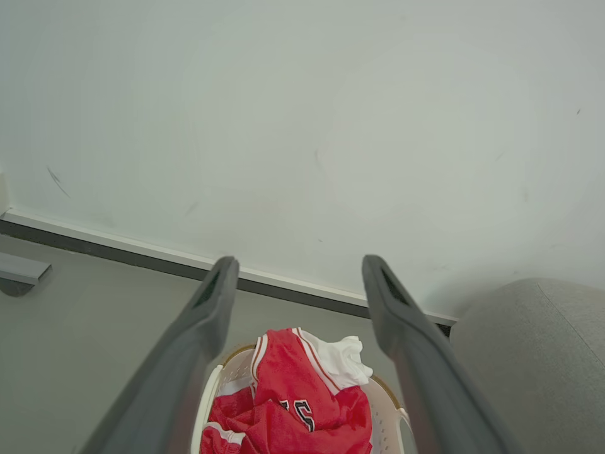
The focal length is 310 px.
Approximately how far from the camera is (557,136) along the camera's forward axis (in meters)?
0.57

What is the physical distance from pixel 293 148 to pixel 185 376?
0.54 m

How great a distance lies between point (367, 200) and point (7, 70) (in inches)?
26.52

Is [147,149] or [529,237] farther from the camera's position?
[529,237]

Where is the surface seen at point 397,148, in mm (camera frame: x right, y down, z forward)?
(176, -145, 578)

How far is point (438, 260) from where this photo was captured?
72.7 centimetres

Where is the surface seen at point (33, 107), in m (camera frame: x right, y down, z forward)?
(-0.472, -0.211, 0.517)

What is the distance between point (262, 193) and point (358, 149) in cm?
20.2

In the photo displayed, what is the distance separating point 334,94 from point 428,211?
312 millimetres

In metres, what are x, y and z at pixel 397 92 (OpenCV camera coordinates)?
(0.159, -0.225, 0.524)

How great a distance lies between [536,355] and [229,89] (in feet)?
2.22

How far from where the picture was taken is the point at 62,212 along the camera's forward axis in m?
0.63

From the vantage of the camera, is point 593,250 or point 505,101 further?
point 593,250

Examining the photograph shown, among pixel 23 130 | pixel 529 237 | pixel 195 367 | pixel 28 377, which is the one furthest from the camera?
pixel 529 237

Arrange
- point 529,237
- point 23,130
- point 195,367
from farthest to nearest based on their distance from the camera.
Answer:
point 529,237
point 23,130
point 195,367

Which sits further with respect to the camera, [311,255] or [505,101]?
[311,255]

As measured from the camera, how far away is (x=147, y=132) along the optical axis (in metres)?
0.55

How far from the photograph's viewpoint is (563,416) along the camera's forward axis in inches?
16.98

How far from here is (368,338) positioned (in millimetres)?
770

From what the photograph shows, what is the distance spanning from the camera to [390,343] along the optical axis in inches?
3.20

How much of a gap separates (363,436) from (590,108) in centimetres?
67.5

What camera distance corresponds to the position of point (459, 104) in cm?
53.7

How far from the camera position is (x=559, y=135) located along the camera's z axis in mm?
568
